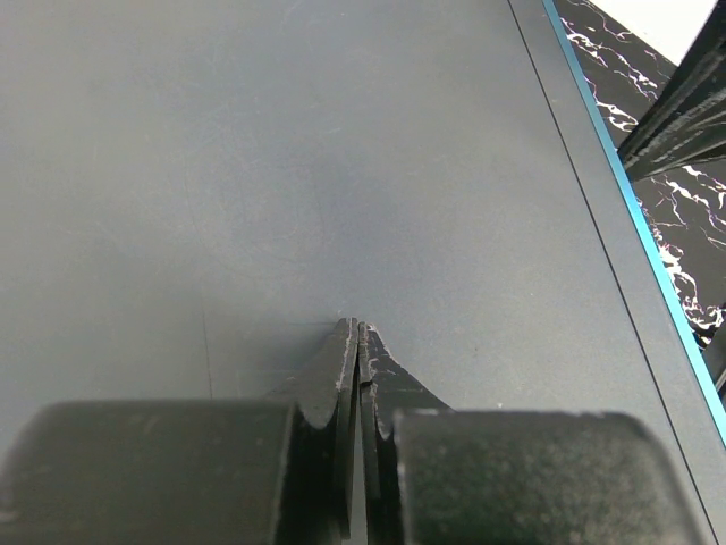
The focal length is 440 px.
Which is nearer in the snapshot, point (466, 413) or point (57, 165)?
point (466, 413)

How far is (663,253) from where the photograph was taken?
0.526m

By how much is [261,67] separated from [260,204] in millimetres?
65

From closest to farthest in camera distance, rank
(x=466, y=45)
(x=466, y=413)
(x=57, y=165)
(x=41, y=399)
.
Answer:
(x=466, y=413) < (x=41, y=399) < (x=57, y=165) < (x=466, y=45)

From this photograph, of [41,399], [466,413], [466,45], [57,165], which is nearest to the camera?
[466,413]

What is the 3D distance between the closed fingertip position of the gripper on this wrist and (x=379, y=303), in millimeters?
15

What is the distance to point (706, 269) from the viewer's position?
1.721 ft

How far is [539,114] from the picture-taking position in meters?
0.185

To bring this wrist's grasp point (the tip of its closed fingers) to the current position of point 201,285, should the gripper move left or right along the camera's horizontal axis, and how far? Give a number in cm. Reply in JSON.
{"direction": "left", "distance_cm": 5.7}

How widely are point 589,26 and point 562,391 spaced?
63.3 centimetres

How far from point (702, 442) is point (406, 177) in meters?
0.138

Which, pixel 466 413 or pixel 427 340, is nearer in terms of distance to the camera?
pixel 466 413

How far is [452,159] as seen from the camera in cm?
17.7

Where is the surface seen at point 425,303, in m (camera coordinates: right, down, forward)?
(0.022, 0.010, 0.159)

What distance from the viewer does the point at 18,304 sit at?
0.155 m

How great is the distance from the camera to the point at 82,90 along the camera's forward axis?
0.182 metres

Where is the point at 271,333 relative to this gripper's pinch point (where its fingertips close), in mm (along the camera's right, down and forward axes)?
(-31, 0, 6)

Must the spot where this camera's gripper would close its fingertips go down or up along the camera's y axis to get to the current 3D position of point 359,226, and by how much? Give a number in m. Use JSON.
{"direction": "up", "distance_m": 0.038}

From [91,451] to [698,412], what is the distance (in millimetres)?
183

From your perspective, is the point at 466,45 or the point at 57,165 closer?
the point at 57,165

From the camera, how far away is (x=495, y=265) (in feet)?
0.538

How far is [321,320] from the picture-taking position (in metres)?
0.157

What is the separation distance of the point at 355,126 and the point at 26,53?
5.66 inches

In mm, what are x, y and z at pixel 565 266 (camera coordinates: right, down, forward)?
(75, -4, 165)

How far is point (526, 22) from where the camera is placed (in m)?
0.199

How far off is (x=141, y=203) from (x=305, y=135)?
0.069m

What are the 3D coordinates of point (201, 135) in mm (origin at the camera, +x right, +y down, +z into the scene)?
(-66, -57, 178)
